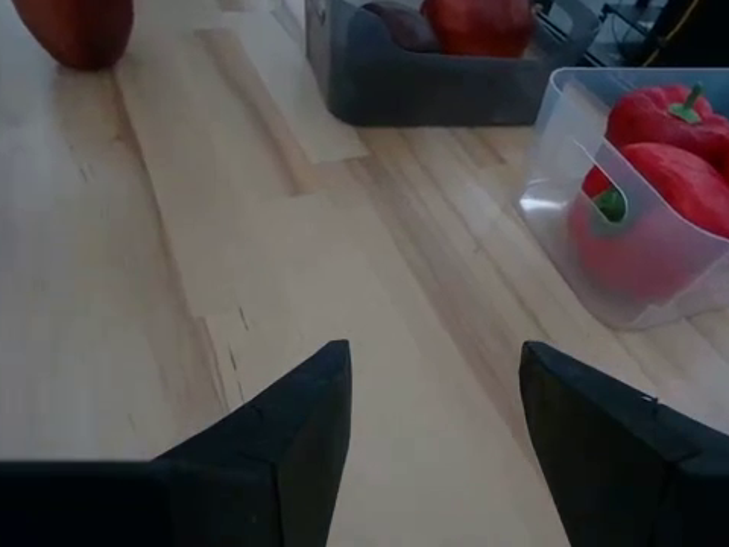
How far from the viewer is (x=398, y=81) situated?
0.327 metres

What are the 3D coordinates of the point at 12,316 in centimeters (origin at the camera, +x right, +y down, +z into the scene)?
(-14.9, 1.8, 21.8)

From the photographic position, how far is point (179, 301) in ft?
0.771

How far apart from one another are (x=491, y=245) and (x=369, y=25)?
15.5 cm

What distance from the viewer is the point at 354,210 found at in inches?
11.52

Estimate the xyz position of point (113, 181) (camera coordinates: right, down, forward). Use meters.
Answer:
(-0.137, -0.050, 0.278)

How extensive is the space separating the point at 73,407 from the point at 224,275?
0.084 metres

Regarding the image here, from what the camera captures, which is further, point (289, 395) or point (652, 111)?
point (652, 111)

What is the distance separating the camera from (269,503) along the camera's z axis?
0.183 feet

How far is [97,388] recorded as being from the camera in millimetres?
204

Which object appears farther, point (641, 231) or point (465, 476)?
point (641, 231)

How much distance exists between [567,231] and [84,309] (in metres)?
0.249

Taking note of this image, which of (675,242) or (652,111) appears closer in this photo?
(675,242)

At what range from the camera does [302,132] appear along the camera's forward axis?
33.3 centimetres

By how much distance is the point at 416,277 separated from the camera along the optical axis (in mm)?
267

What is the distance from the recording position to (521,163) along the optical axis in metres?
0.353

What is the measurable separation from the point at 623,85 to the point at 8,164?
0.355 meters
